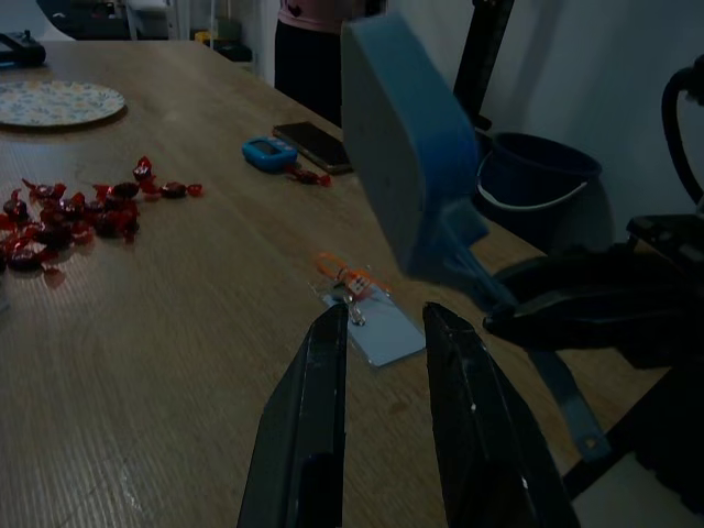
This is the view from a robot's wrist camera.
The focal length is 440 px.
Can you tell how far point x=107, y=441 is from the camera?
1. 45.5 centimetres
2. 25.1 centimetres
2.
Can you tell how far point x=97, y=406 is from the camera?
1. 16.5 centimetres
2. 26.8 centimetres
2.
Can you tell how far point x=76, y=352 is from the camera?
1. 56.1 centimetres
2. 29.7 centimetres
2.
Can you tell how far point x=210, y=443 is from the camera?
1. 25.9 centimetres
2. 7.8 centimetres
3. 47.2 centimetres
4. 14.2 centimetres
1.
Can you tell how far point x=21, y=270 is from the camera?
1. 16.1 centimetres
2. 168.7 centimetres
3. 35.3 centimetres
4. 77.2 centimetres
3.
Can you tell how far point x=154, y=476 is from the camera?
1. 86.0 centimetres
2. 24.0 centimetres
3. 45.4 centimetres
2.
